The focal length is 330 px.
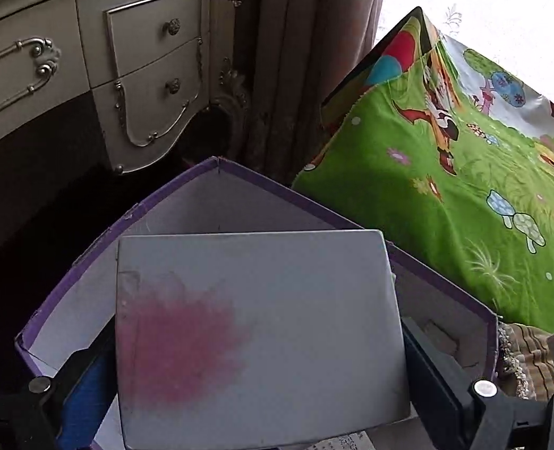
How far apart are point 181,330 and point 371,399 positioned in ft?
0.193

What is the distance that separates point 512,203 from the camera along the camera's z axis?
33.6 cm

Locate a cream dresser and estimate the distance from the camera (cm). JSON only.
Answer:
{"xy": [27, 70], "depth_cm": 27.6}

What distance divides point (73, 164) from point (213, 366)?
3.450 feet

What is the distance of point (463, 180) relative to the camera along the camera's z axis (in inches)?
13.47

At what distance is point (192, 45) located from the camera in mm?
508

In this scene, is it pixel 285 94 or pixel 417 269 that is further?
pixel 285 94

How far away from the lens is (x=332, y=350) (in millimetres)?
89

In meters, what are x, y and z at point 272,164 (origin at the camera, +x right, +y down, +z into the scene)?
(-0.012, -0.159, 0.852)

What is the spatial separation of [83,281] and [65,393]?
0.596ft

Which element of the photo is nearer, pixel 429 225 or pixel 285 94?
pixel 429 225

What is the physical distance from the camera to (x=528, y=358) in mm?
186

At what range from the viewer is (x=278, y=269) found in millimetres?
97

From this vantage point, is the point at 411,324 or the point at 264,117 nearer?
the point at 411,324

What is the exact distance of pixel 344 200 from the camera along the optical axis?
0.949ft

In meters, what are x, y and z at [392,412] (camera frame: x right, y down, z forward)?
(0.035, 0.056, 0.083)

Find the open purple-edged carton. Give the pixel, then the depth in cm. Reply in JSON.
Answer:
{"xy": [214, 198], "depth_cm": 32.5}

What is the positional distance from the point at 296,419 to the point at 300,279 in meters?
0.041

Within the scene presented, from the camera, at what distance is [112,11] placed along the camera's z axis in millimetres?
318
